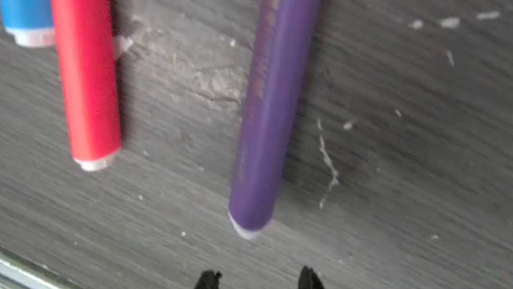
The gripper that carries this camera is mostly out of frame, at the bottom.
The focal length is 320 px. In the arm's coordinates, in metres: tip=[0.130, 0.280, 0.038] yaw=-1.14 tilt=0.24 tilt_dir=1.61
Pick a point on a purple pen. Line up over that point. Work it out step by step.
Purple pen: pixel (279, 49)
Spot straight below the gripper: (274, 217)
Offset right in the picture ≈ 0.003 m
Offset up in the picture ≈ 0.062 m
Picture right, in the arm's axes = (cos(yaw), sin(yaw)) = (cos(-1.14), sin(-1.14)) = (0.418, -0.909)
Picture up, in the arm's axes = (-sin(yaw), cos(yaw)) = (0.909, 0.418)
Move = offset right × picture right + offset up × picture up = 0.003 × (0.418, -0.909) + 0.062 × (0.909, 0.418) = (0.058, 0.023) m
Target = tip + move = (0.130, 0.280) + (0.058, 0.023) = (0.188, 0.303) m
Length of the move = √(0.058² + 0.023²) = 0.062 m
Lined up already (within 0.02 m)? 0.062 ≥ 0.02, so no
